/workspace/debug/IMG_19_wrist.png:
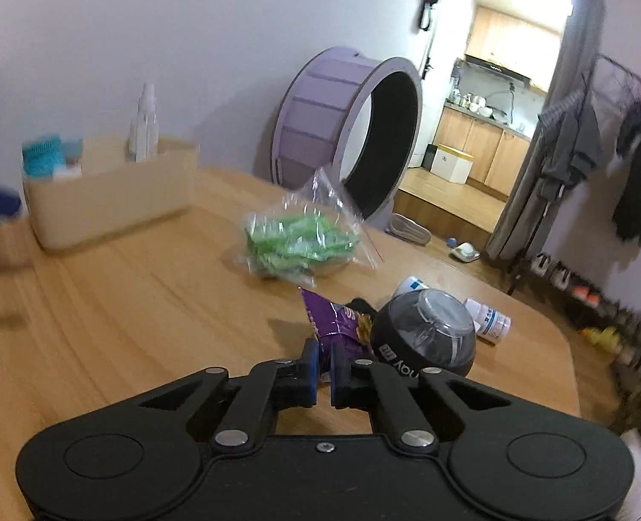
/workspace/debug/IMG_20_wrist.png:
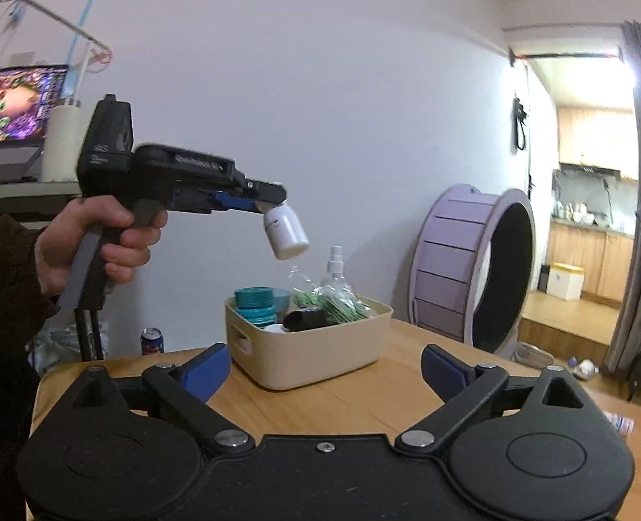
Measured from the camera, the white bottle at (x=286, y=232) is 10.9 inches away.
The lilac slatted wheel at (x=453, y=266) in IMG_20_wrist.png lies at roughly 43.0 inches from the camera.
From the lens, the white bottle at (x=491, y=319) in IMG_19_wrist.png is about 9.8 inches away.
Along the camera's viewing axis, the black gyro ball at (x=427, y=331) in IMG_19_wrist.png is 6.9 inches out.
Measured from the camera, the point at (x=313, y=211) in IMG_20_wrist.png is 42.0 inches away.
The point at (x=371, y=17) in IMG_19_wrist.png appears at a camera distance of 52.2 inches.
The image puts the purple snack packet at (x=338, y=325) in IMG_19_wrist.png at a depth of 7.7 inches.
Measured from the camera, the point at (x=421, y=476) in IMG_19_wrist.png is 1.6 inches away.
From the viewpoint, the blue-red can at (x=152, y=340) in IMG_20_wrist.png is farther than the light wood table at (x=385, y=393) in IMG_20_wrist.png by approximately 15.1 inches.
